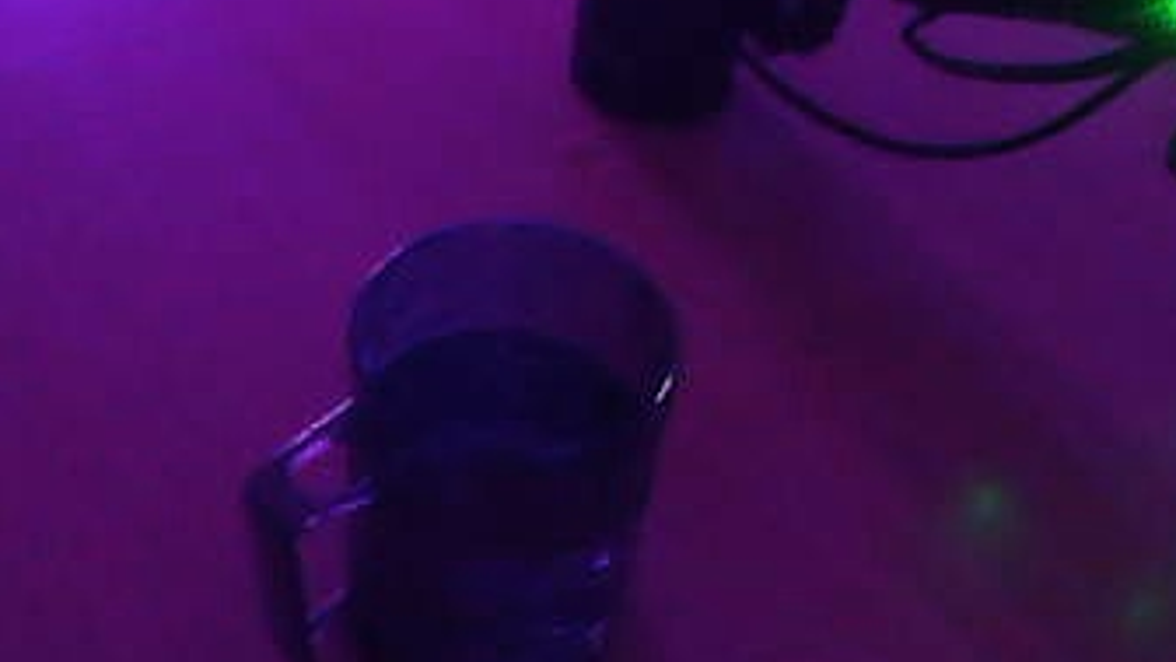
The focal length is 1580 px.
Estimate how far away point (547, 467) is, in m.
0.35
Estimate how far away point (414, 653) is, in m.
0.40
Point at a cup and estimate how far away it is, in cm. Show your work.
Position in the image: (512, 348)
Edge pixels: (313, 424), (642, 506)
Size in the image = sqrt((642 - 313)^2 + (506 - 424)^2) = 339 px
Real size ≈ 8.0 cm
Distance from the camera = focal length * real size / size in the image = 1580 * 8.0 / 339 = 37.3 cm
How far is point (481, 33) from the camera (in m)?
0.64
